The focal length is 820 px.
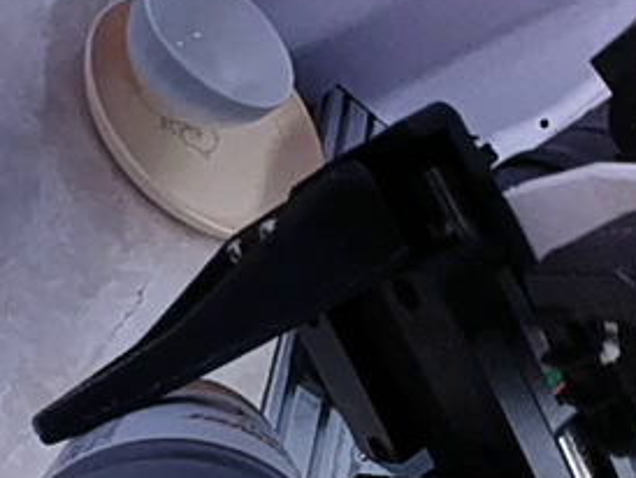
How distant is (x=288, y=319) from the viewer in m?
0.15

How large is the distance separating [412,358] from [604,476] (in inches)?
2.06

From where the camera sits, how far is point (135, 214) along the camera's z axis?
0.48m

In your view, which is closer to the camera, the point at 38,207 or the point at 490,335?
the point at 490,335

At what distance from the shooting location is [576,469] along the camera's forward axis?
0.17 m

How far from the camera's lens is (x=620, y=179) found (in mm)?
133

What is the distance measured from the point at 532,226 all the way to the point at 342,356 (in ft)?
0.18

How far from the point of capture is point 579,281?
4.48 inches

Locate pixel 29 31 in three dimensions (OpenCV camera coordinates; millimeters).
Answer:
(-184, -133, 492)

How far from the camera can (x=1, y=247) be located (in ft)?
1.32

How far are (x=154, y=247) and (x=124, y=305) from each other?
0.162ft

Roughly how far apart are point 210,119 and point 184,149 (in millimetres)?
38

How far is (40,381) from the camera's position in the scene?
0.38 m

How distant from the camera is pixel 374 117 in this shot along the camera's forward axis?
75.3 centimetres

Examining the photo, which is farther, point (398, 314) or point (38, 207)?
point (38, 207)

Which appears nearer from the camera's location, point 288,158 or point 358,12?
point 288,158

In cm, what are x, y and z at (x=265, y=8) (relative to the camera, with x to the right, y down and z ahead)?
(-4.2, -19.7, 68.4)
